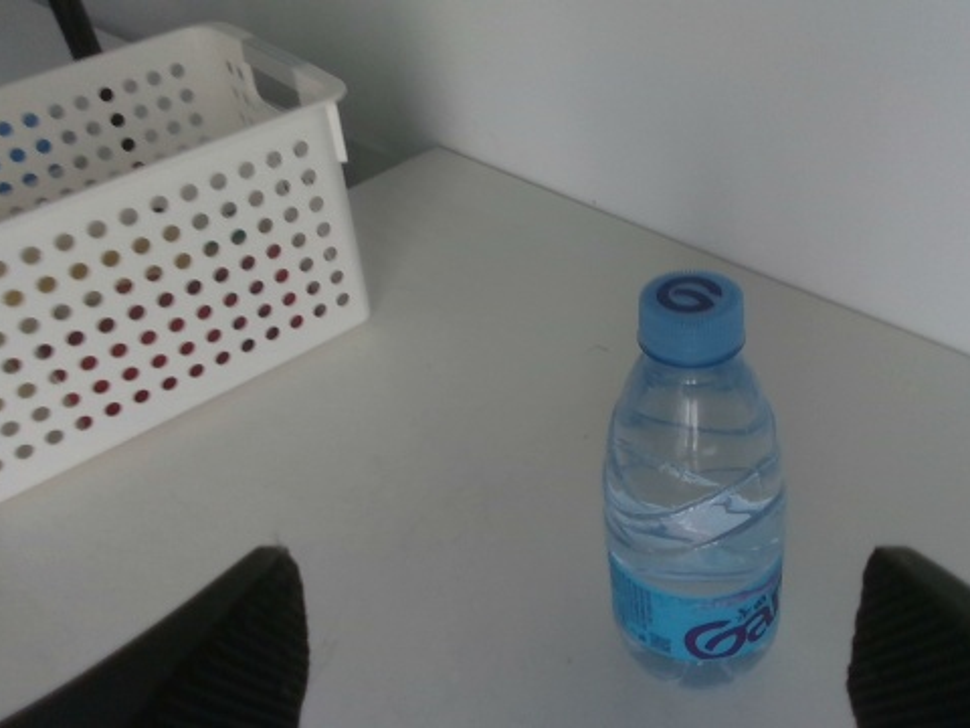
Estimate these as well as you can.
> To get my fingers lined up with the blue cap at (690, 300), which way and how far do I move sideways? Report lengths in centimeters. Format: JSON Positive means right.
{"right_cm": 4.0}
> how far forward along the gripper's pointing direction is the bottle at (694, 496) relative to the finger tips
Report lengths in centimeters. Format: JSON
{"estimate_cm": 15.5}
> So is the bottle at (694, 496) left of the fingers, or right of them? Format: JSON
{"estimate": "right"}
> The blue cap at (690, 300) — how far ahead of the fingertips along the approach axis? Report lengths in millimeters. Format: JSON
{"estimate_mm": 169}
